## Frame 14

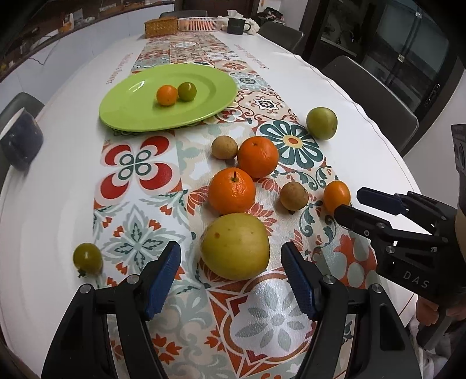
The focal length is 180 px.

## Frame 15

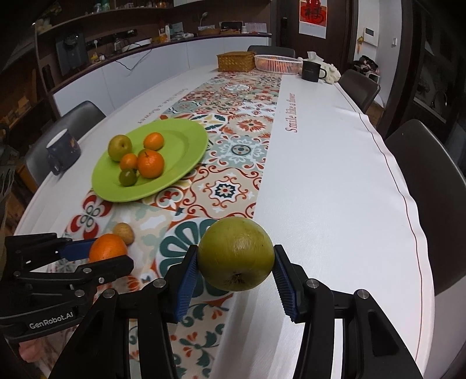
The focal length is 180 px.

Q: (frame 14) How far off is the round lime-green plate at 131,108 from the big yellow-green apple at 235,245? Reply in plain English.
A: Around 24.8 centimeters.
